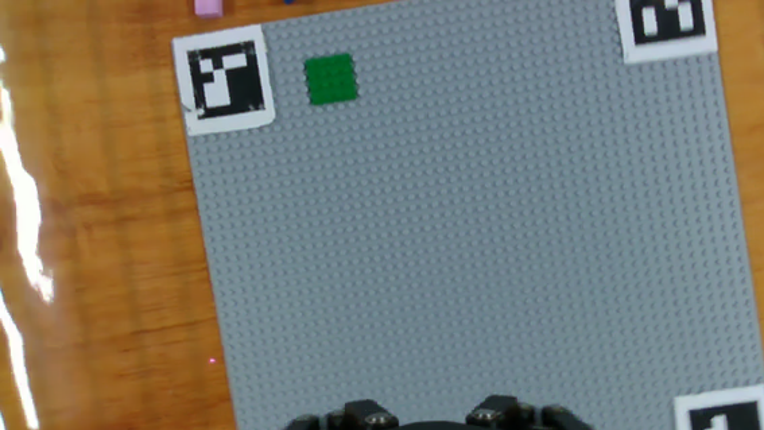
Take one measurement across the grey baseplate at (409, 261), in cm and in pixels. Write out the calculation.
Real size ≈ 38.0 cm
Opposite edges: (214, 291), (739, 212)
Size in pixels = √((739 − 214)² + (291 − 212)²) = 531 px
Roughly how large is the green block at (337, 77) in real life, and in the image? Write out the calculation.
Real size ≈ 3.5 cm
Opposite edges: (307, 83), (355, 75)
Size in pixels = √((355 − 307)² + (83 − 75)²) = 49 px
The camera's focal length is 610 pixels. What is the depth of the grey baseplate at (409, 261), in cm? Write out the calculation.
Distance from the camera = focal length × real size / size in pixels = 610 × 38.0 / 531 = 43.7 cm
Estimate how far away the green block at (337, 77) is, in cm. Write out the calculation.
Distance from the camera = focal length × real size / size in pixels = 610 × 3.5 / 49 = 43.6 cm
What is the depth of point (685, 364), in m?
0.435
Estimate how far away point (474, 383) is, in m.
0.442
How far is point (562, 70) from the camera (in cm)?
42.9
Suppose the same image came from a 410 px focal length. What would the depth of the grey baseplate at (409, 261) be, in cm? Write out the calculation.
Distance from the camera = focal length × real size / size in pixels = 410 × 38.0 / 531 = 29.3 cm
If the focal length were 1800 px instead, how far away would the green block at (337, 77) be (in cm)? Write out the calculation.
Distance from the camera = focal length × real size / size in pixels = 1800 × 3.5 / 49 = 128.6 cm
